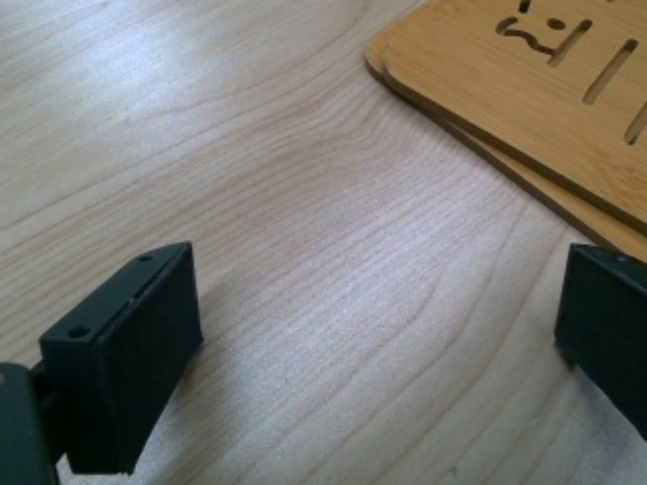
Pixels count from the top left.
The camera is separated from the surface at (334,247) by 11.0 cm.
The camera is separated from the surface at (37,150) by 13.0 cm.
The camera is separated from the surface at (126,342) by 6.6 cm.
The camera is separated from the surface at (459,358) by 9.6 cm.
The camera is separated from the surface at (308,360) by 9.7 cm.
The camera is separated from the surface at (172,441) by 9.0 cm.
